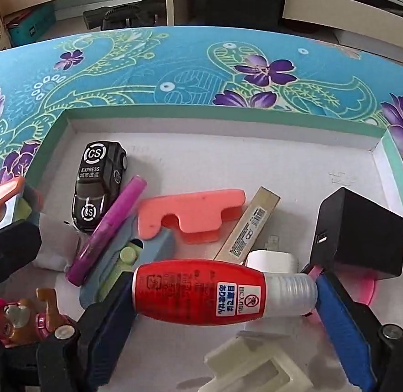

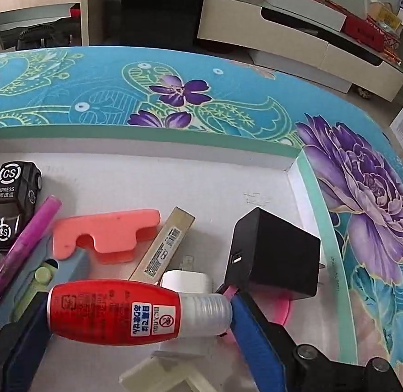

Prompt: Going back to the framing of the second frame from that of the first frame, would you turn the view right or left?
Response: right

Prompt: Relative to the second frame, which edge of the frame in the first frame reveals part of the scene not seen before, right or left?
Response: left

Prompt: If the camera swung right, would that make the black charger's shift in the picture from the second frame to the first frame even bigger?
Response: no

